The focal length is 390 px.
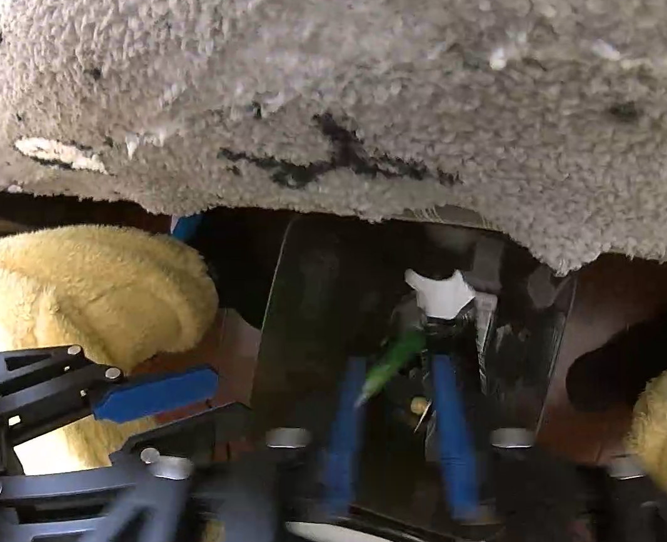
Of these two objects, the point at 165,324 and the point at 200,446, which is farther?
the point at 165,324

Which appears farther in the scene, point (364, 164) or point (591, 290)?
point (591, 290)

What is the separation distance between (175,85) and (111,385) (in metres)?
0.120

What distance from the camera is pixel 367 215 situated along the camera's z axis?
191mm

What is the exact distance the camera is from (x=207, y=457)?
0.129m

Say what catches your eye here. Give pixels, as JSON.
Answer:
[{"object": "bin", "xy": [521, 361]}]

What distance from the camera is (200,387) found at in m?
0.166

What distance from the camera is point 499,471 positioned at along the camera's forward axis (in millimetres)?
68

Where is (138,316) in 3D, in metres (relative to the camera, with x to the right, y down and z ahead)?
(-0.192, 0.043, 0.340)

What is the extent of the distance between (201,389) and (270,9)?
0.154 metres

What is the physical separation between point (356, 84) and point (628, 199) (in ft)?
0.279

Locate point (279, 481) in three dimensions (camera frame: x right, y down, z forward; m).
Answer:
(-0.012, 0.043, 0.070)

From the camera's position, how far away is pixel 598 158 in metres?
0.079

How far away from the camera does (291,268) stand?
0.271 metres

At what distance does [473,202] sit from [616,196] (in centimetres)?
5.1

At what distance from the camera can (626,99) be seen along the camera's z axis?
5.6cm

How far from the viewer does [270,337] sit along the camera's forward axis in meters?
0.273

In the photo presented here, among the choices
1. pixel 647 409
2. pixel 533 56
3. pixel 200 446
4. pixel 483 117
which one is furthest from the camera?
pixel 647 409
